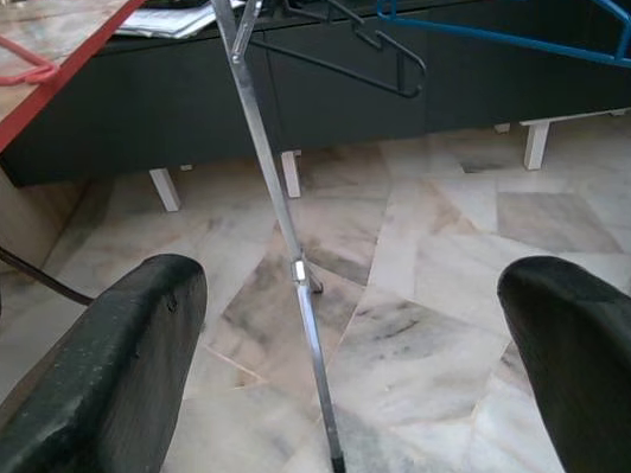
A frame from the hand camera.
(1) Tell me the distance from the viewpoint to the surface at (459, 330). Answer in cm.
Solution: The depth is 106cm.
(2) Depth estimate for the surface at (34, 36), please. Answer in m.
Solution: Somewhere near 0.66m.
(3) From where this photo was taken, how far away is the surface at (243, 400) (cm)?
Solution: It's 99cm away.
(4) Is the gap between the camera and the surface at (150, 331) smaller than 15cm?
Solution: yes
